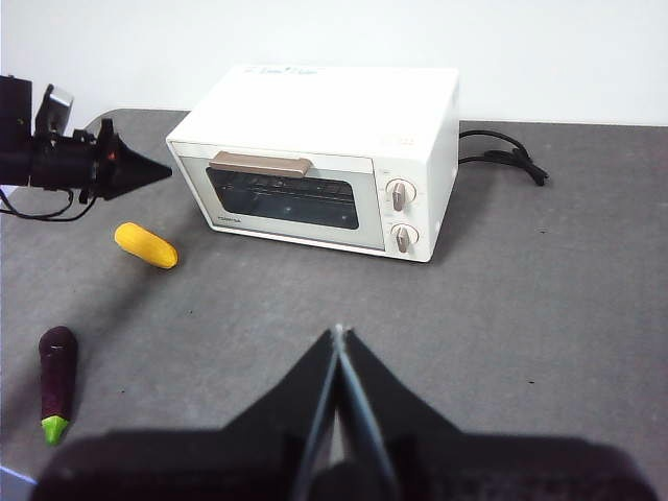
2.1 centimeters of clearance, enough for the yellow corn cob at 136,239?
No
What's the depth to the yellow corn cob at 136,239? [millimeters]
749 millimeters
